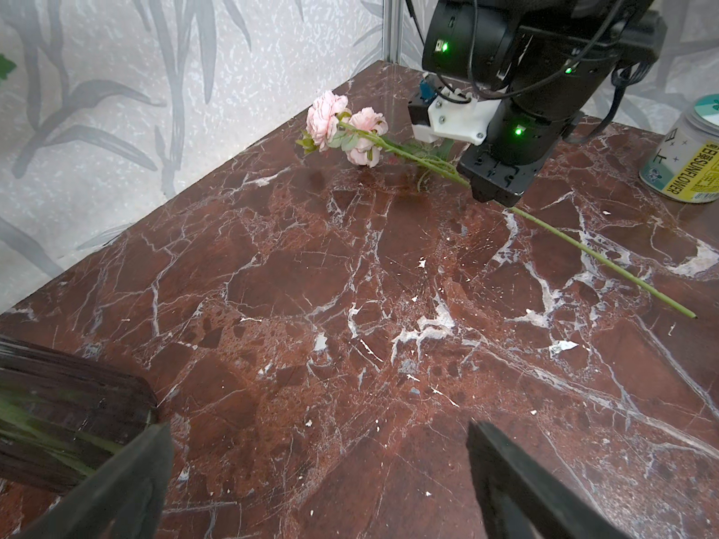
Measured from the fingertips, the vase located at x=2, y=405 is 9.3 in away.
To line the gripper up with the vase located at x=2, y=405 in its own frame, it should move 8.3 in left and 3.0 in down.
